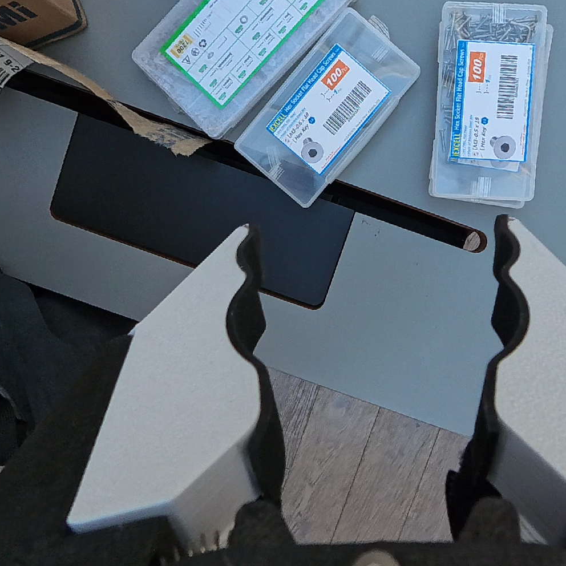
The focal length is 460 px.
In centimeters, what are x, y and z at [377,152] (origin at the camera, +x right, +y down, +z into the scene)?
(8.8, -11.4, 38.3)

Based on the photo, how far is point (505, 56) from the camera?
0.315m

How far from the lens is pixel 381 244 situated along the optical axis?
1.287 feet

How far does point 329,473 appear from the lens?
1234mm

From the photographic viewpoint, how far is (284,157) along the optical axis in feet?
1.278

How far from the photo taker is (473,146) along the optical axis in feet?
1.082

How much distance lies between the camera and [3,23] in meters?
0.398

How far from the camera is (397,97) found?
1.174 feet

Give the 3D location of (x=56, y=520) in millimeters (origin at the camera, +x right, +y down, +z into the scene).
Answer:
(-27, 30, 69)

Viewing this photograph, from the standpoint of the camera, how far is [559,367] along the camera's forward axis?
0.073 meters

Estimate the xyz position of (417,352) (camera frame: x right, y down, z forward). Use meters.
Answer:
(0.126, 0.061, 0.396)

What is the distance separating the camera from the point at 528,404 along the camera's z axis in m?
0.068
